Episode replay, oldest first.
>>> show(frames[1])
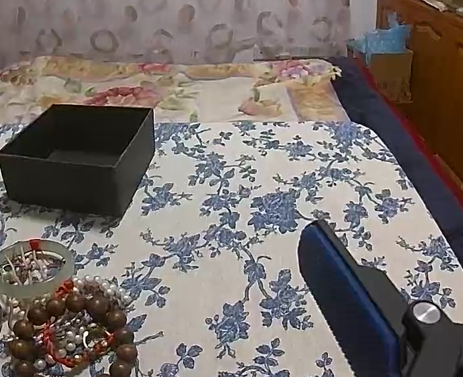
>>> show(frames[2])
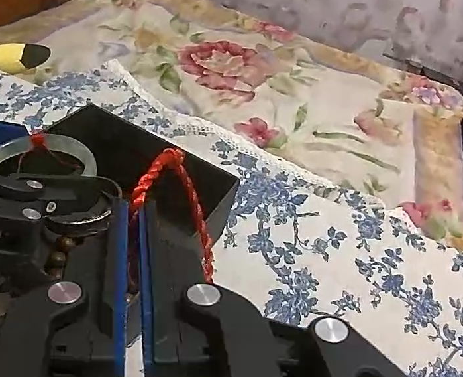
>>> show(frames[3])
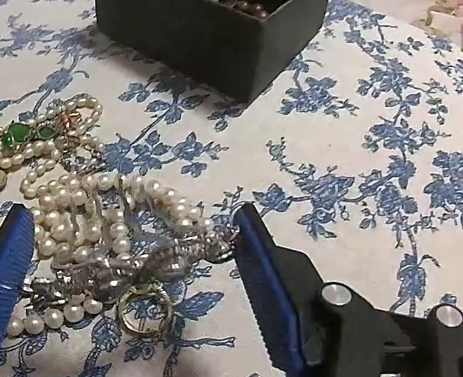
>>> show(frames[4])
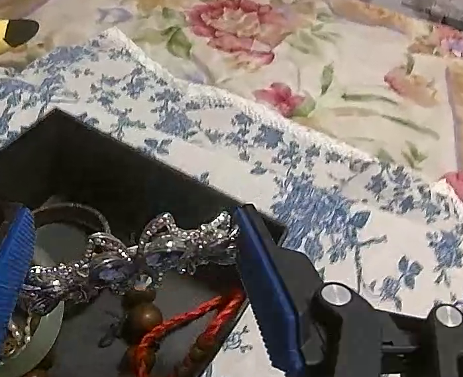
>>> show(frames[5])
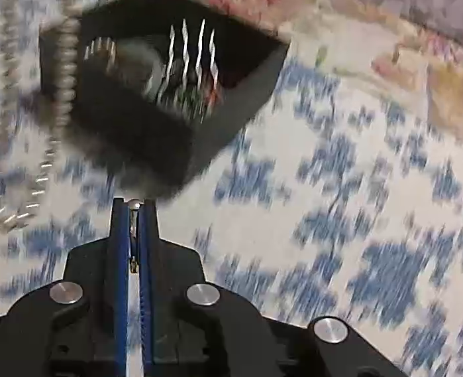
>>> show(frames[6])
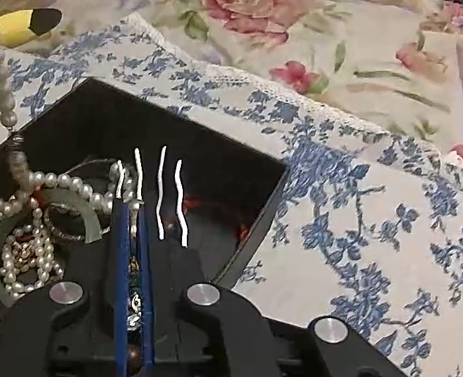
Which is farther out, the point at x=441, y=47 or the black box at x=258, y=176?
The point at x=441, y=47.
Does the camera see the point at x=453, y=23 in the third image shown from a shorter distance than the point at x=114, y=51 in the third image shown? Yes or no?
No.
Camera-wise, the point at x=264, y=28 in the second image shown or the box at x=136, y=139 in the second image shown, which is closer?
The box at x=136, y=139 in the second image shown.
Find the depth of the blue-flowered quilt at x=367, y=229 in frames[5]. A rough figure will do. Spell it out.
One foot.
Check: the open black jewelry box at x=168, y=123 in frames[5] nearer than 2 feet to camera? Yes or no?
Yes.
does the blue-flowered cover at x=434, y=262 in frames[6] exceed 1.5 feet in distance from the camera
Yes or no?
No.
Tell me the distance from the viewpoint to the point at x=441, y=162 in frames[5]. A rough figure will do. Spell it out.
One foot.
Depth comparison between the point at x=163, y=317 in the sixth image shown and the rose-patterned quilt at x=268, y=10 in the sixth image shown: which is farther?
The rose-patterned quilt at x=268, y=10 in the sixth image shown.
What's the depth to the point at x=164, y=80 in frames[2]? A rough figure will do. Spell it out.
Three feet.
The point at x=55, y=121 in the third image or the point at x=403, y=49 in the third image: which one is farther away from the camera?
The point at x=403, y=49 in the third image.
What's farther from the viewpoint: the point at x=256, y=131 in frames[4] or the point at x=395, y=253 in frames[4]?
The point at x=256, y=131 in frames[4].
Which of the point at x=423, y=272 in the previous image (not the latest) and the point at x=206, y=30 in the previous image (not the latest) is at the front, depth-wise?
The point at x=423, y=272 in the previous image (not the latest).
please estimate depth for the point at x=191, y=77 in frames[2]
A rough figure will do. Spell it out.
Three feet.
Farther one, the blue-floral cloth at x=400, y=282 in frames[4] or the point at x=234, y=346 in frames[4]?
The blue-floral cloth at x=400, y=282 in frames[4].
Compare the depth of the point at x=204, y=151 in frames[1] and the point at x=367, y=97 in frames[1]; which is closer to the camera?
The point at x=204, y=151 in frames[1].
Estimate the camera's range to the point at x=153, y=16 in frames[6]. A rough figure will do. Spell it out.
Three feet.
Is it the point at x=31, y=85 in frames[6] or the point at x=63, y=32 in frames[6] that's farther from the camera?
The point at x=63, y=32 in frames[6].
